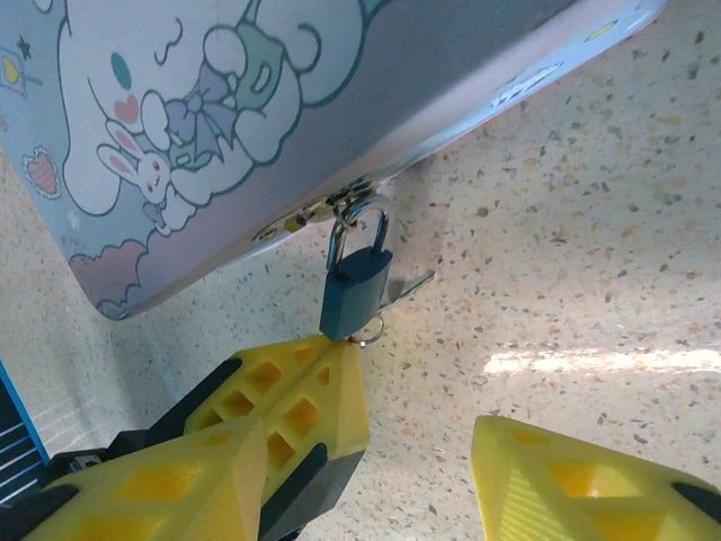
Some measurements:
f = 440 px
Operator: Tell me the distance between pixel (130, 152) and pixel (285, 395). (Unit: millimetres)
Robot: 84
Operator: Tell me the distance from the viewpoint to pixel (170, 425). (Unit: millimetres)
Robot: 143
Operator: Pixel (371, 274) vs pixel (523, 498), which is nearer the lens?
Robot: pixel (523, 498)
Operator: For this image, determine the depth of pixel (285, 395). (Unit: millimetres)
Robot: 143
